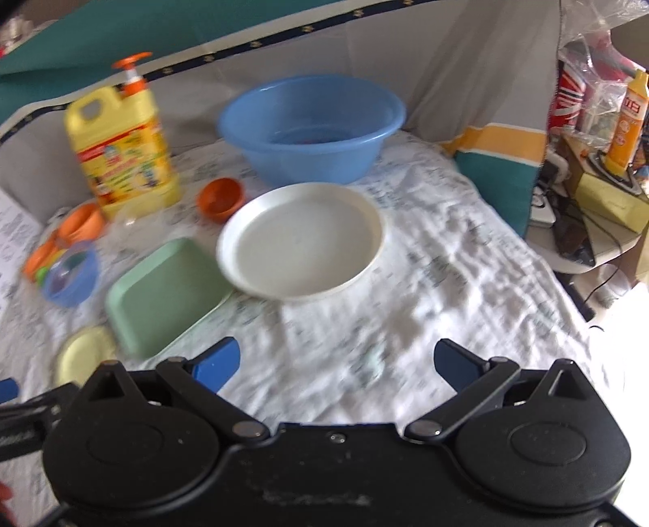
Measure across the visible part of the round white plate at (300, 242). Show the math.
Physical size ~ 19.0 cm
Edge pixels: (220, 268), (380, 216)
Size in the image = sqrt((380 - 220)**2 + (268 - 216)**2) = 168 px
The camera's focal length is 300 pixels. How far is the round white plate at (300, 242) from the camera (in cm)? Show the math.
Distance = focal length * physical size / size in the image = 300 * 19.0 / 168 = 33.9 cm
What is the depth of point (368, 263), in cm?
31.6
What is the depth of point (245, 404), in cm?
22.5
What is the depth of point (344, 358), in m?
0.248
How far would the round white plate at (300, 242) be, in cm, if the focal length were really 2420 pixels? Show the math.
Distance = focal length * physical size / size in the image = 2420 * 19.0 / 168 = 273.7 cm
